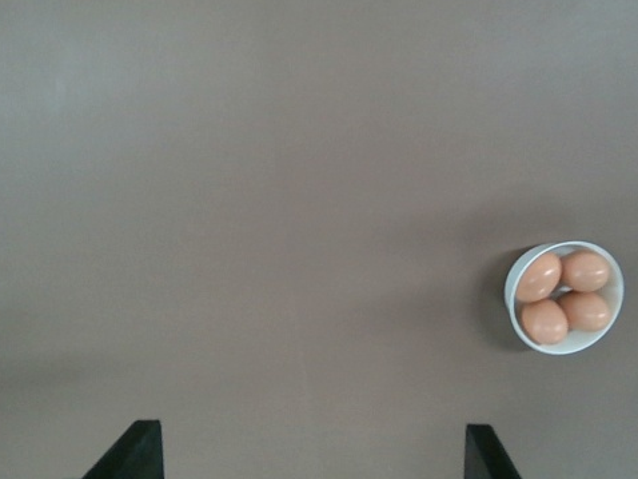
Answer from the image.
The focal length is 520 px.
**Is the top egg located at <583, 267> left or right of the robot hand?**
Right

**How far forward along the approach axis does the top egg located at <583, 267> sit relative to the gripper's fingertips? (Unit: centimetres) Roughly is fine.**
Around 35 centimetres

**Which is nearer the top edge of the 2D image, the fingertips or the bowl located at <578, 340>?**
The bowl located at <578, 340>

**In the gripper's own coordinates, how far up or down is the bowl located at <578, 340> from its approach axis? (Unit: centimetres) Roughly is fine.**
Down by 8 centimetres

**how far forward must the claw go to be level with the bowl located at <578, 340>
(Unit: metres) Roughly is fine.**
Around 0.36 metres

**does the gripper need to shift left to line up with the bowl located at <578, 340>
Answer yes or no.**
No

